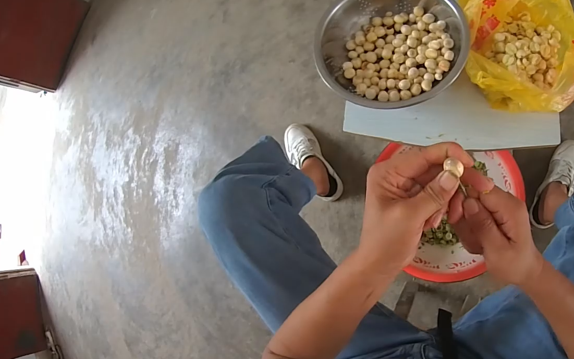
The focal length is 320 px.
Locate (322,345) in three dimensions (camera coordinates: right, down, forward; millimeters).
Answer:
(30, 178, 312)

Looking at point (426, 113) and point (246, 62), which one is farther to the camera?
point (246, 62)

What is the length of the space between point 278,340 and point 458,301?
542mm

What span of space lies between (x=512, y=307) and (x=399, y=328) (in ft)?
0.574

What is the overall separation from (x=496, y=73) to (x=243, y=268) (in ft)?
1.405

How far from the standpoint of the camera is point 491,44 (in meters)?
0.353

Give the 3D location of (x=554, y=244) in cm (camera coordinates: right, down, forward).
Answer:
(36.6, 8.8, 32.2)

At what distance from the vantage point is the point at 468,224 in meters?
0.234

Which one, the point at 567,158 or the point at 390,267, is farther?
the point at 567,158

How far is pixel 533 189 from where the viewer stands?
1.886ft

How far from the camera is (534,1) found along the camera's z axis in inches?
10.51

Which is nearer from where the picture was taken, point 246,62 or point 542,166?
point 542,166

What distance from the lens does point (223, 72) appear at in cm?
104.2

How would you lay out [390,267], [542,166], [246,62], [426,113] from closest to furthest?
[390,267], [426,113], [542,166], [246,62]

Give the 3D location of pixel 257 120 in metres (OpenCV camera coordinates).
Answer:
(-0.094, -0.177, 0.958)

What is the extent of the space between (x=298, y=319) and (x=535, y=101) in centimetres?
38.7

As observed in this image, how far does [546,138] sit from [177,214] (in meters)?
1.071

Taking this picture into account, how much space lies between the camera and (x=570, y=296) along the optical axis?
200mm

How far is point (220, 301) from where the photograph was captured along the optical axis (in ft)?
3.208

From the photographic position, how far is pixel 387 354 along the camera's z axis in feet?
1.242

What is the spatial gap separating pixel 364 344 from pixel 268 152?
396mm

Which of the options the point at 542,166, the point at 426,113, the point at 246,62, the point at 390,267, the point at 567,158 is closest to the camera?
the point at 390,267

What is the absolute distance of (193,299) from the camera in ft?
3.359
